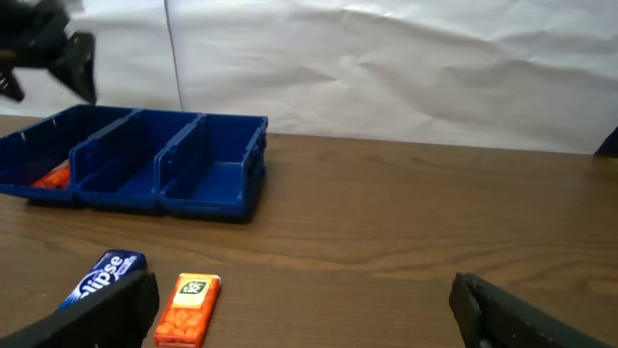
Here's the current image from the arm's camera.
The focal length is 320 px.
Query: whats the distance gripper tips -> the blue pack at (x=119, y=262)
Result: 25.8 cm
Query: The orange box at (x=183, y=323): lateral and vertical shift needed to align the TCP?
Result: Left 10.0 cm, down 14.7 cm
Query: Report the distance the orange box at (x=183, y=323) lies ahead of the fingertips along the gripper's heading.
Result: 9.0 cm
